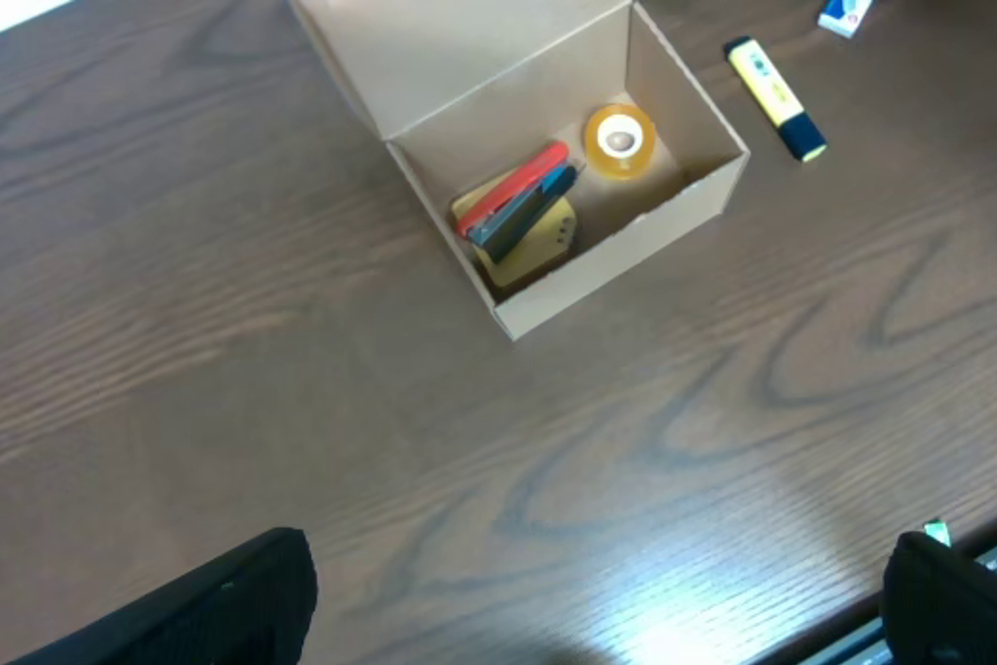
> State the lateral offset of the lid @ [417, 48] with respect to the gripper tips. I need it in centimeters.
That's 11.8 cm left.
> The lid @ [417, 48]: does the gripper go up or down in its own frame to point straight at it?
Move the gripper up.
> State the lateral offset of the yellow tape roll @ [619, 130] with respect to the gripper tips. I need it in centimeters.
That's 2.1 cm right.
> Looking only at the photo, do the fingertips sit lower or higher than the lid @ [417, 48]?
The fingertips are lower in the photo.
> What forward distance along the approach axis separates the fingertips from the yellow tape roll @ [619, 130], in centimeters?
Approx. 43.9 cm.
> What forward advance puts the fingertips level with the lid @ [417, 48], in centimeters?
Estimated 38.9 cm.
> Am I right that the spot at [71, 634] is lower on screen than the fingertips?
Yes.
